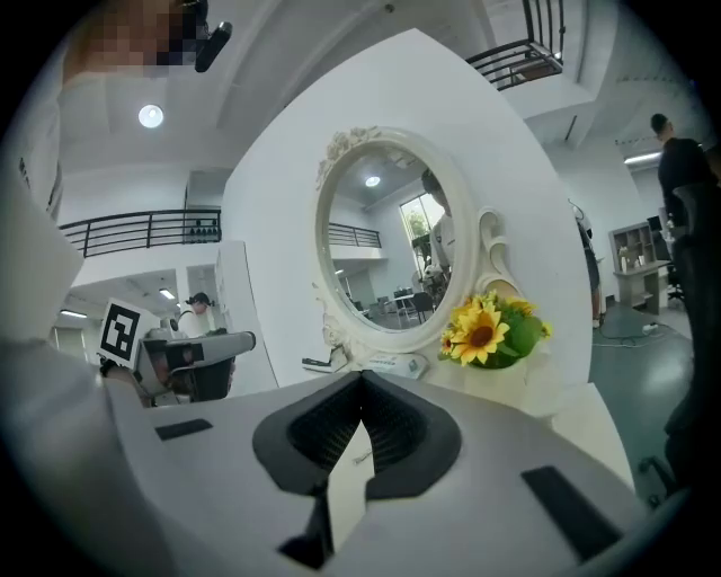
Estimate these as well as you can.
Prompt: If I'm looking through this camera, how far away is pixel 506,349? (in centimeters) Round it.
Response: Its depth is about 19 cm.

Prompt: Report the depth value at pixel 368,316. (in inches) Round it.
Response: It's about 21 in away.

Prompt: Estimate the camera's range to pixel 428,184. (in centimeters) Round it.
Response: About 36 cm from the camera.

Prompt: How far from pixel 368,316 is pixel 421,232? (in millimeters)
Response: Looks like 300 mm.

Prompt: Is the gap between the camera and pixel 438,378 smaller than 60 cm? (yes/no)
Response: Yes

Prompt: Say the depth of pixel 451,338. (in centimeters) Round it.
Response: Close to 24 cm.

